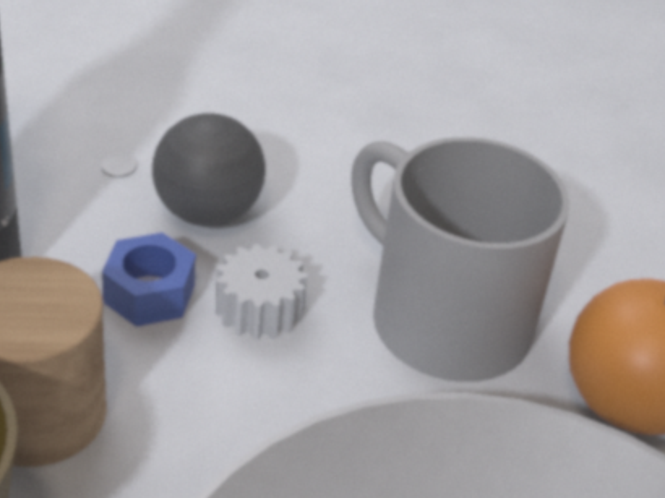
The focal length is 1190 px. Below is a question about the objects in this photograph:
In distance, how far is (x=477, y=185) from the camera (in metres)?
0.557

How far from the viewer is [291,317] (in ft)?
1.789

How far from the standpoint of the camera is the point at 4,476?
0.383m

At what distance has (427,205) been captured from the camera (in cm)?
56.0

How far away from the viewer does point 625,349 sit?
490 millimetres

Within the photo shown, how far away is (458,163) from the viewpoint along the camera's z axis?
0.548 meters
